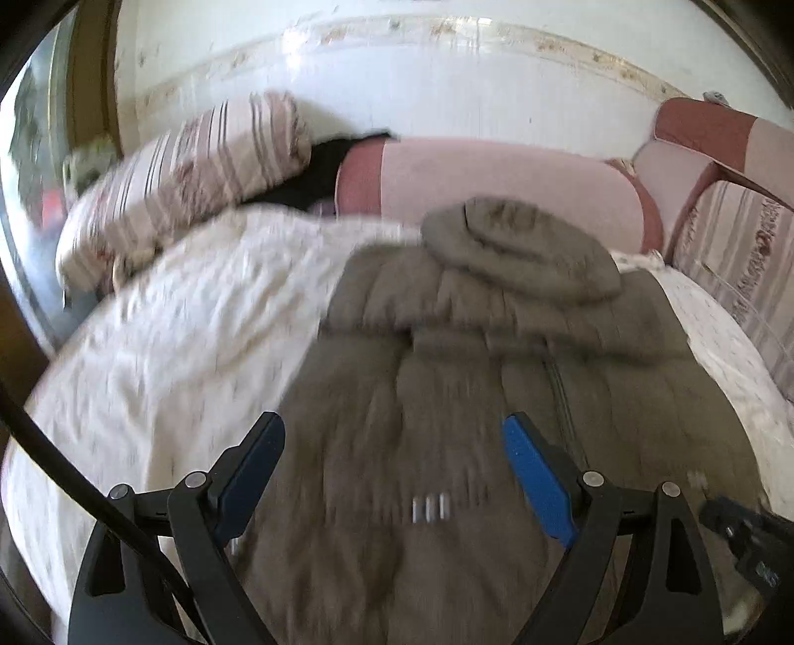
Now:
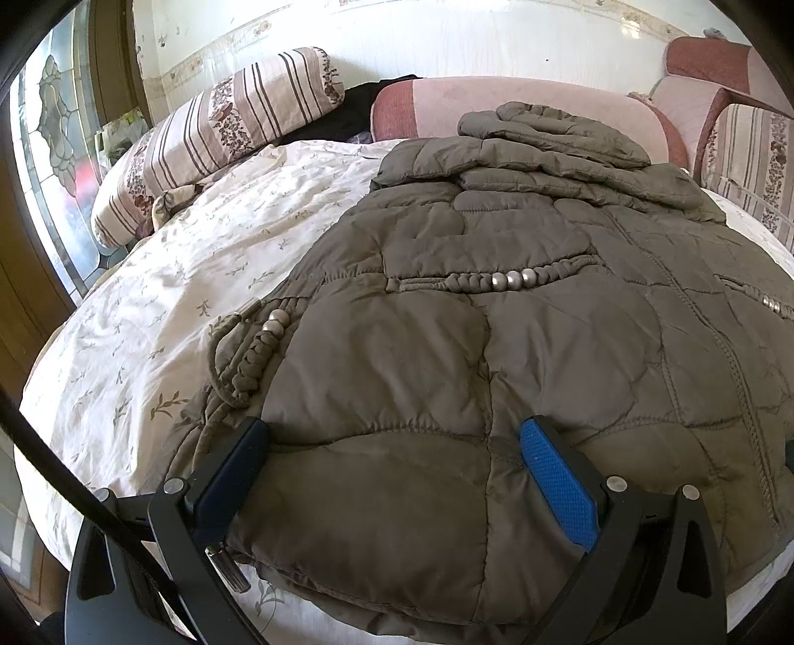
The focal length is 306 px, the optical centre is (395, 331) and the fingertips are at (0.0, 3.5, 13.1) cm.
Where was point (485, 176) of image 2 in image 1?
[435, 337]
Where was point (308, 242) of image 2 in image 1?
[259, 394]
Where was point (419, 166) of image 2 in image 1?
[368, 318]
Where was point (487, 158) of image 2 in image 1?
[440, 317]
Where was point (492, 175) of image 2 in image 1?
[442, 337]
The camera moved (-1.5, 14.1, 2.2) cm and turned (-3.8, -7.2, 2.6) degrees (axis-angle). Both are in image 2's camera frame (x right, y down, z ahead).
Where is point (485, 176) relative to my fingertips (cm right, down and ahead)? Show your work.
Same point in image 1: (435, 337)
Lens distortion: too large to triangulate
Estimated depth ≈ 26.7 cm
Right of the camera ≈ 8.9 cm
Down from the camera ≈ -15.4 cm
Offset = (right, down, depth) − fingertips = (8.9, -15.4, 26.7) − (0.0, 3.5, 13.1) = (8.9, -18.9, 13.6) cm
Would the fingertips close on that exact spot? no
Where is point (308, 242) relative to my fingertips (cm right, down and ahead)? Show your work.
Same point in image 1: (259, 394)
Lens distortion: too large to triangulate
Estimated depth ≈ 28.9 cm
Right of the camera ≈ -8.7 cm
Down from the camera ≈ -8.9 cm
Offset = (right, down, depth) − fingertips = (-8.7, -8.9, 28.9) − (0.0, 3.5, 13.1) = (-8.7, -12.4, 15.8) cm
Would the fingertips close on that exact spot? no
